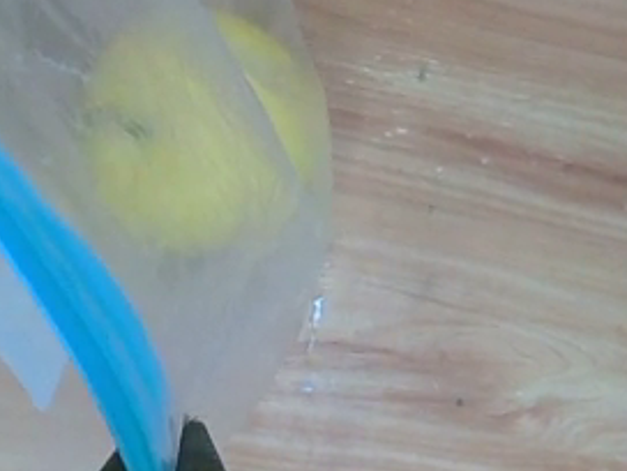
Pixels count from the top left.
| estimated depth of the surface at x=427, y=252 (cm) | 38.1 |
| distance camera to the surface at x=462, y=107 (cm) | 38.2 |
| the surface at x=402, y=79 depth estimate (cm) | 37.9 |
| direct distance the surface at x=512, y=123–the surface at x=402, y=79 (cm) | 4.9 |
| the surface at x=35, y=451 to the surface at x=499, y=70 straight line (cm) | 24.8 |
| sensor-to-surface at x=351, y=391 distance (cm) | 37.7 |
| camera range to the surface at x=499, y=70 (cm) | 38.4 |
| the surface at x=512, y=123 depth (from camera) (cm) | 38.5 |
